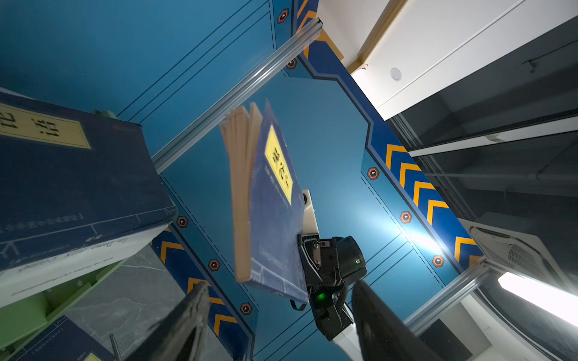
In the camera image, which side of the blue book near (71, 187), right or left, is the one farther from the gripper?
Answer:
left
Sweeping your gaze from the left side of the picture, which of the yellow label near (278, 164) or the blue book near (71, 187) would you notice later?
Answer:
the yellow label
